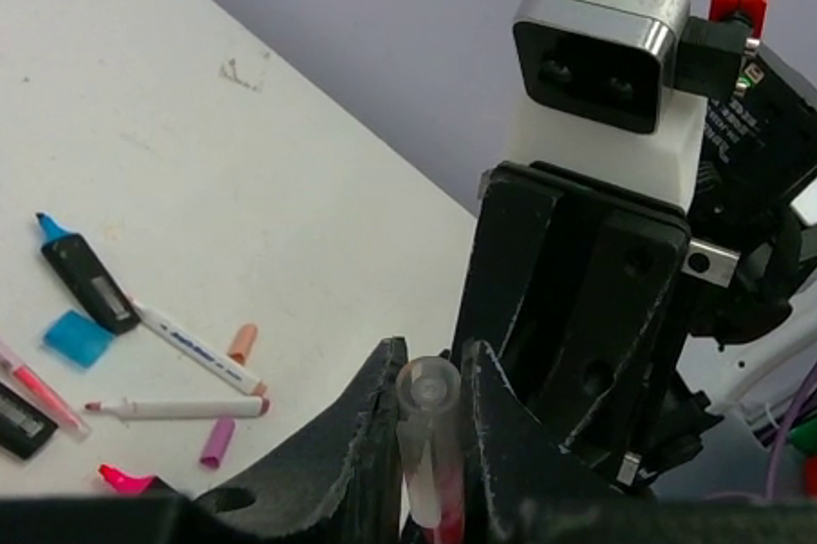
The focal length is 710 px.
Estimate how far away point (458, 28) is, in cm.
78.7
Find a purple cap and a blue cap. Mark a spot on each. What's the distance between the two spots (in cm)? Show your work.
Purple cap: at (217, 440), depth ~ 43.5 cm
Blue cap: at (73, 337), depth ~ 41.8 cm
Gap in the image plane ~ 10.4 cm
Depth gap = 43.5 - 41.8 = 1.7 cm
Straight-line distance = sqrt(gap in the image plane**2 + depth gap**2) = sqrt(10.4**2 + 1.7**2) = 10.5 cm
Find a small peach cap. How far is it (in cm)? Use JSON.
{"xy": [243, 344], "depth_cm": 49.6}
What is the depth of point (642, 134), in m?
0.201
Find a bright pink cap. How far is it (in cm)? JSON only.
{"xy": [123, 479], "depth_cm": 38.2}
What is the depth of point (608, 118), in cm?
20.2
